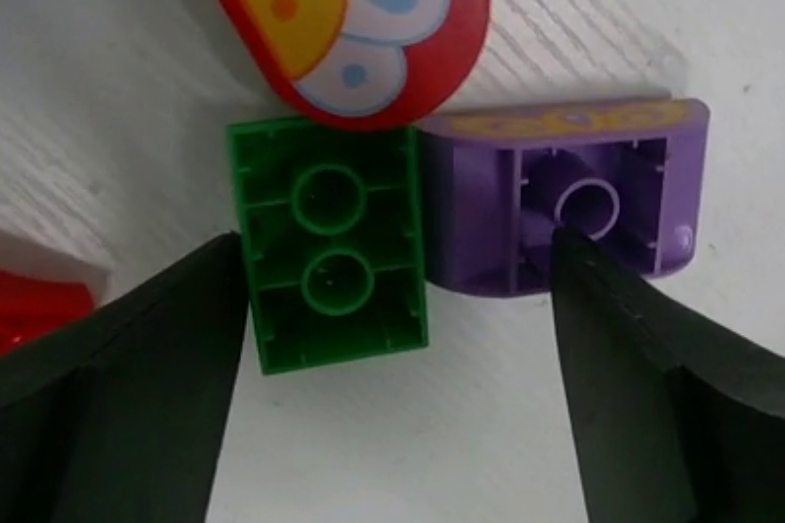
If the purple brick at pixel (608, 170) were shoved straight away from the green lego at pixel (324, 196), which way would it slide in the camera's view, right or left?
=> right
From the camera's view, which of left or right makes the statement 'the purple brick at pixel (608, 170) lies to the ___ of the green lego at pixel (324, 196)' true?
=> right
